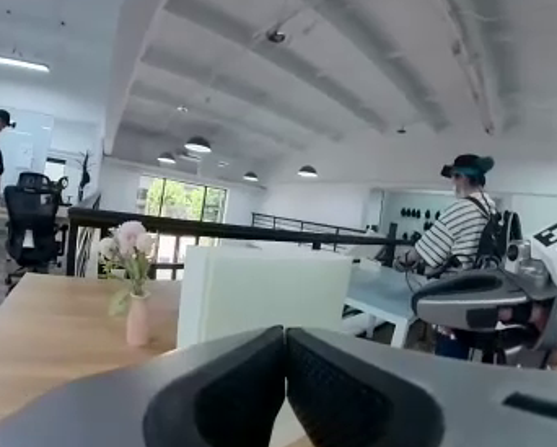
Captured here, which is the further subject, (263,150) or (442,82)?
(263,150)

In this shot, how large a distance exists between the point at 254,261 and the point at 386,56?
4.009m

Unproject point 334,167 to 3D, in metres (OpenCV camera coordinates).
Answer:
(1.532, -1.525, 6.473)

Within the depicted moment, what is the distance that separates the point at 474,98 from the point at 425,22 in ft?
5.570

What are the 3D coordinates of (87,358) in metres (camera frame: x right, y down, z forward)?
(-0.410, 0.296, 0.418)

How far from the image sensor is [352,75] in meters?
3.877

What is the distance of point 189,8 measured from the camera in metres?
2.513

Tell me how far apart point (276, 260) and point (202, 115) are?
21.146 feet

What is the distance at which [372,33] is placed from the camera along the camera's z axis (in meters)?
2.639

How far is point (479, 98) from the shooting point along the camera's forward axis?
2.965 meters

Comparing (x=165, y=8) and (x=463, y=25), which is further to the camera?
(x=165, y=8)

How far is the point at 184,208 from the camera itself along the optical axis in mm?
6104

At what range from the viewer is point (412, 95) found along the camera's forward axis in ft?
12.344

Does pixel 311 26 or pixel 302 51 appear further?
pixel 302 51

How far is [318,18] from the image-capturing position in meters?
2.540

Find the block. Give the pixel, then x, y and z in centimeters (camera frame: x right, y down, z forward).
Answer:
(267,292), at (-1.2, 7.8, 27.0)

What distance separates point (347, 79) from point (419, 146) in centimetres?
255.2

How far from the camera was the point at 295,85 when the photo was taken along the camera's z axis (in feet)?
14.723
